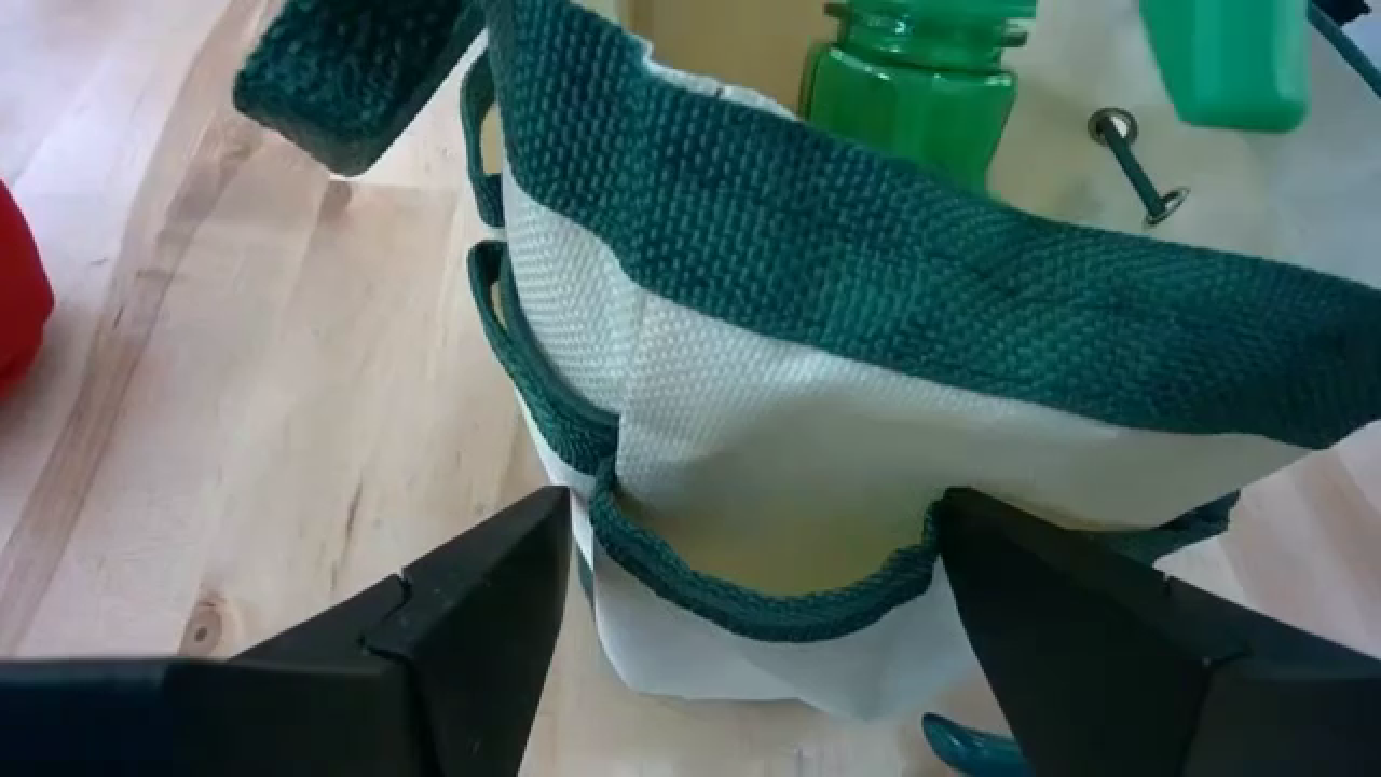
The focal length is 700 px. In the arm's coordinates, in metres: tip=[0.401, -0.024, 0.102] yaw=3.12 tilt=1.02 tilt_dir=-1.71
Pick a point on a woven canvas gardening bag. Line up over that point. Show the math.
Woven canvas gardening bag: at (812, 337)
Where the gripper would land: (761, 516)
Offset right in the image ≈ -0.006 m (measured in the arm's xy plane; from this camera angle, the point appears right of the landing spot)
Offset up in the image ≈ -0.002 m
Image right, in the arm's axes = (cos(yaw), sin(yaw)) = (cos(3.12), sin(3.12)) = (-1.000, 0.022)
Image up, in the arm's axes = (-sin(yaw), cos(yaw)) = (-0.022, -1.000)
Move = offset right × image right + offset up × image up = -0.006 × (-1.000, 0.022) + (-0.002) × (-0.022, -1.000) = (0.006, 0.002) m
Target = tip + move = (0.401, -0.024) + (0.006, 0.002) = (0.407, -0.022) m
Length of the move = √(0.006² + 0.002²) = 0.006 m
Lined up before moving (within 0.02 m)? 0.006 < 0.02, so yes
